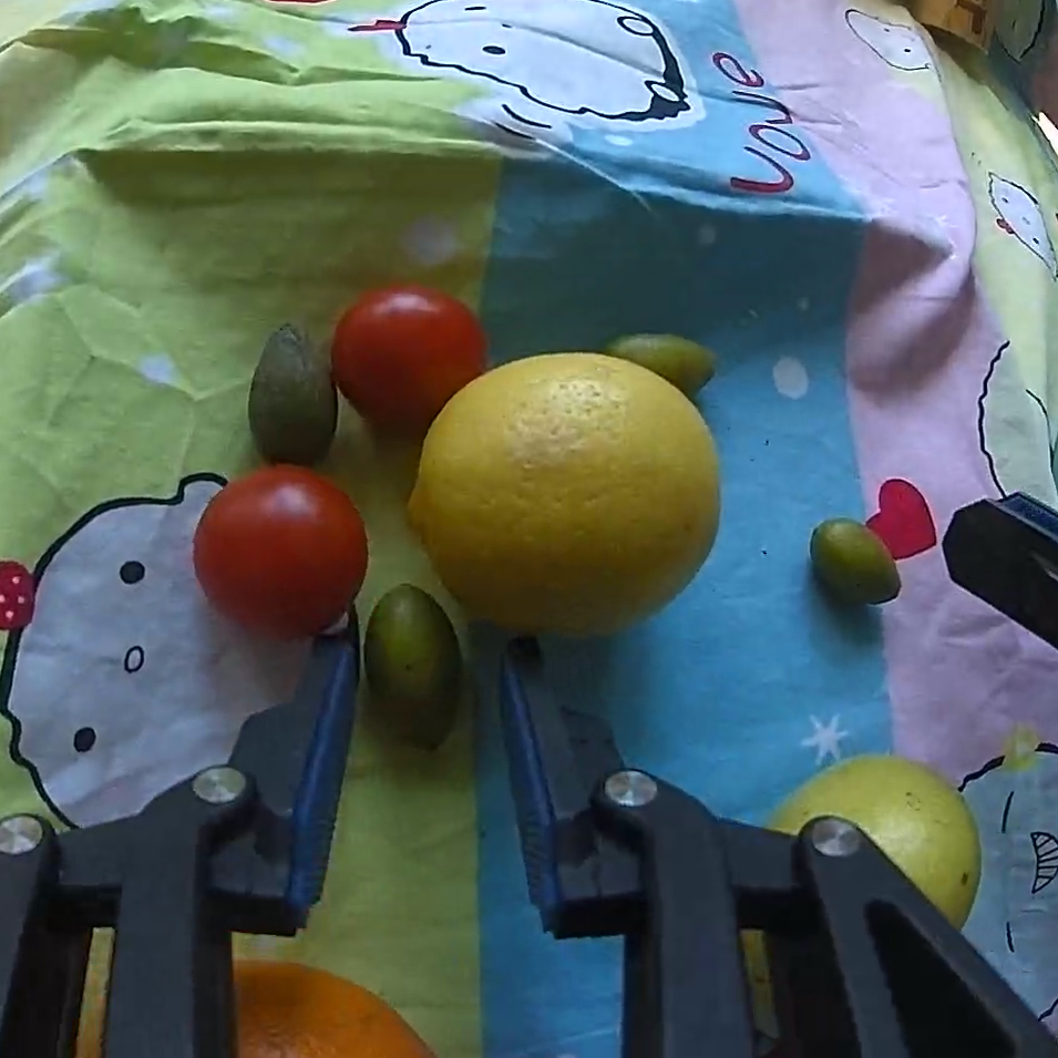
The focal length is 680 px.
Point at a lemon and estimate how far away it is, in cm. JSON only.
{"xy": [567, 475], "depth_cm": 10.6}
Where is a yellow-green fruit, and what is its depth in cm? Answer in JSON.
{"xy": [671, 355], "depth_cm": 15.5}
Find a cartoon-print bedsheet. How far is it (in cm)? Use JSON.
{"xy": [62, 105], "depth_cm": 14.7}
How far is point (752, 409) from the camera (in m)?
0.173
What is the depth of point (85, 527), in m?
0.111
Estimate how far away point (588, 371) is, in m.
0.110
